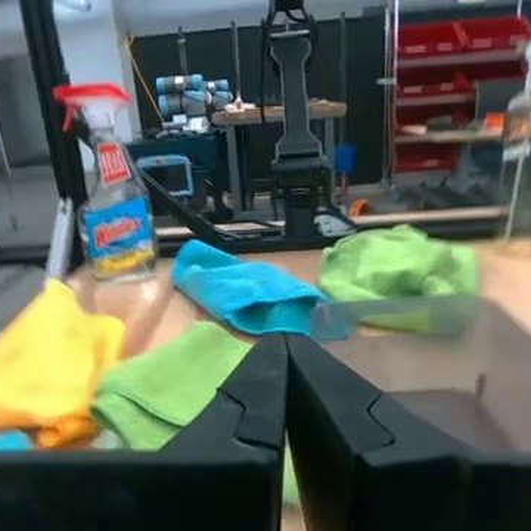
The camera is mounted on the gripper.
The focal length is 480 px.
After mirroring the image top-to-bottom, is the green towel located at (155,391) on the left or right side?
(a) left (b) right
a
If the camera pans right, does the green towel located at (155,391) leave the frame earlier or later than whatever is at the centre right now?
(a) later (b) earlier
b
